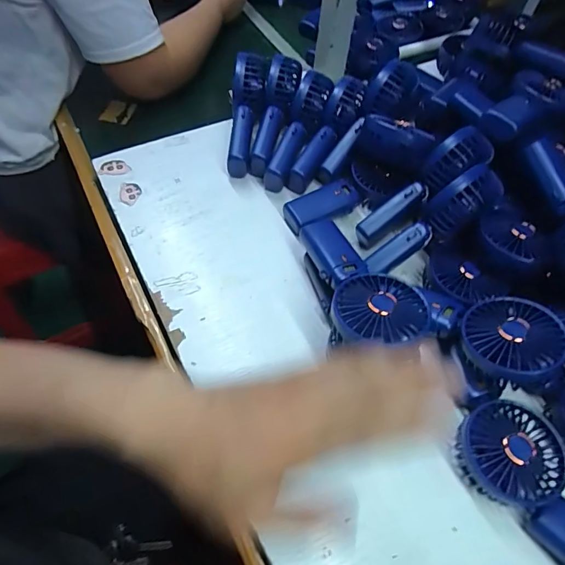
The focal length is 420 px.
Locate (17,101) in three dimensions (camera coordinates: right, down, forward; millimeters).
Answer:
(-402, -275, 632)

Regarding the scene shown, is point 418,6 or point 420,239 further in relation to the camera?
point 418,6

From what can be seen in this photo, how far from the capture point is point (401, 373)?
24.1 centimetres

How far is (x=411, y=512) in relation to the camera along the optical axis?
1.220 ft

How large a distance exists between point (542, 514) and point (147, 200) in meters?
0.532

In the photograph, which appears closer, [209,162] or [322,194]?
[322,194]

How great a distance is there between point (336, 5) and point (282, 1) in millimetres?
435

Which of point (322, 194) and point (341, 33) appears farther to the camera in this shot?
point (341, 33)

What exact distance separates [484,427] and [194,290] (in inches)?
12.67

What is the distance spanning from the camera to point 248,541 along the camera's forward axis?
1.212 feet

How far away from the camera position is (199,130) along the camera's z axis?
62.3 cm

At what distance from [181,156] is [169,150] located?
0.073ft

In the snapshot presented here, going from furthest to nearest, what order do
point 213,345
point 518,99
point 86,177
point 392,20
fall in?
point 392,20 > point 86,177 > point 518,99 > point 213,345

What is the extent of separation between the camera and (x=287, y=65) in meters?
0.576

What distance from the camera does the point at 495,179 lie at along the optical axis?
45.5 cm

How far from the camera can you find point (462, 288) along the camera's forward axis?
0.458 meters

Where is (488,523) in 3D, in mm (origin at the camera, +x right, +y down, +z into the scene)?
(183, 213, 369)

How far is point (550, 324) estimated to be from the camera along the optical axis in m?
0.376

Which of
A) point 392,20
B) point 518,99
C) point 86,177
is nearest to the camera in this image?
point 518,99

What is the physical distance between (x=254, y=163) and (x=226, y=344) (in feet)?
0.815

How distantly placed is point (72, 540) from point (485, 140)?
62.6 cm

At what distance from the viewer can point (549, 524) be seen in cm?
35.1

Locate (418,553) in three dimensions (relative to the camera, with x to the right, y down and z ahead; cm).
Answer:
(11.5, 23.0, 35.4)
